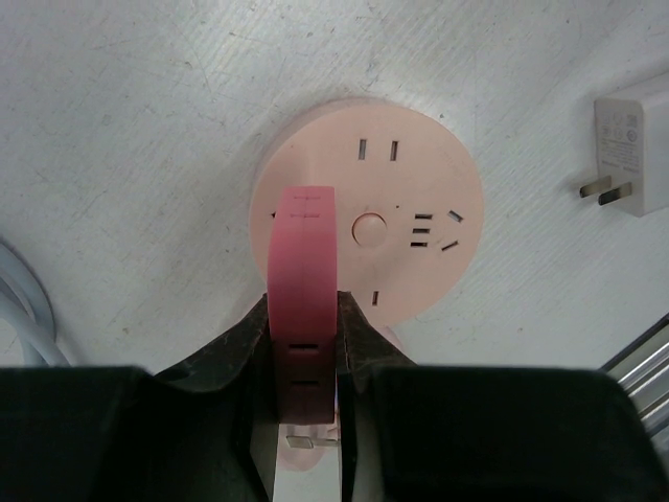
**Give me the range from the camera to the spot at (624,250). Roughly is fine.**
About 23 cm

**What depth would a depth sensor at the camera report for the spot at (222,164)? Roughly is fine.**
About 18 cm

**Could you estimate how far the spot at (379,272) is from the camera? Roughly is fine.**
About 18 cm

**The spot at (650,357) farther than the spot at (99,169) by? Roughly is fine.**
About 9 cm

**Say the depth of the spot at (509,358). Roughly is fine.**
About 25 cm

